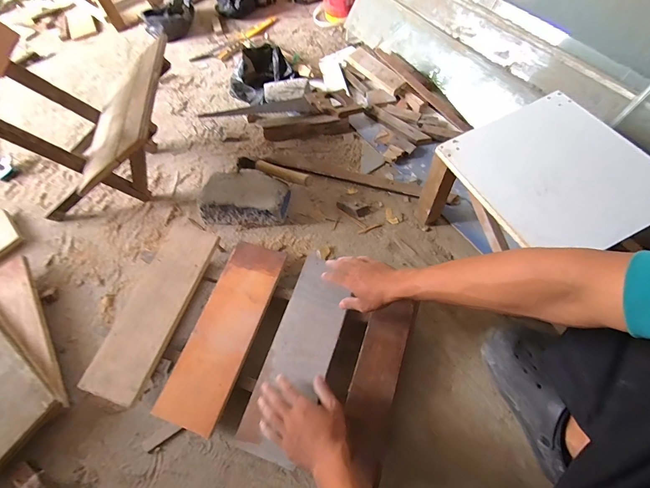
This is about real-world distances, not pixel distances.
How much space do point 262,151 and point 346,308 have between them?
53.4cm

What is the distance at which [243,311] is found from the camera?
644 mm

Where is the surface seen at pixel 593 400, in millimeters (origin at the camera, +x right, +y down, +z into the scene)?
(358, 208, 440)

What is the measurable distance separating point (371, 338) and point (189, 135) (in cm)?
78.2

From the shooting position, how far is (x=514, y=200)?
0.541 metres

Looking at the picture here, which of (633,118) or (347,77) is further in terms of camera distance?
(347,77)

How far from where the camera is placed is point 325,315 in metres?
0.631

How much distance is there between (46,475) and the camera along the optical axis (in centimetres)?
57.4

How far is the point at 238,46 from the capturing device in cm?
114.4

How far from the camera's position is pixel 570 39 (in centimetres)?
72.9

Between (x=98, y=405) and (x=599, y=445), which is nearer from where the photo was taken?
(x=599, y=445)

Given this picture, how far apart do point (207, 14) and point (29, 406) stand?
134.2 cm

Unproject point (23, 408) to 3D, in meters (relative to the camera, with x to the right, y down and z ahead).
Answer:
(-0.540, 0.295, 0.591)

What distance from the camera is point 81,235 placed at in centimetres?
83.0

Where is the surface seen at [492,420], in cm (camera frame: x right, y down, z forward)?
(29.3, 30.8, 57.7)

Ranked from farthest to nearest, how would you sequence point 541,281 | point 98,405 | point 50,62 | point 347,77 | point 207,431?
point 50,62
point 347,77
point 98,405
point 207,431
point 541,281

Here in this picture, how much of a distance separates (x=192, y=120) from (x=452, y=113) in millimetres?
753

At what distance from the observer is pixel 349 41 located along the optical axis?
1.133 metres

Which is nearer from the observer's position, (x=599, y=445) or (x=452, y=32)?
(x=599, y=445)

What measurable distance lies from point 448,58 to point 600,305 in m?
0.889

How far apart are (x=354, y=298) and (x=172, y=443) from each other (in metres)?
0.421

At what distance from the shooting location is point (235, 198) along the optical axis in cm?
76.5

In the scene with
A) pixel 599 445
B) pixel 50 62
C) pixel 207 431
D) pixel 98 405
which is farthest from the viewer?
pixel 50 62
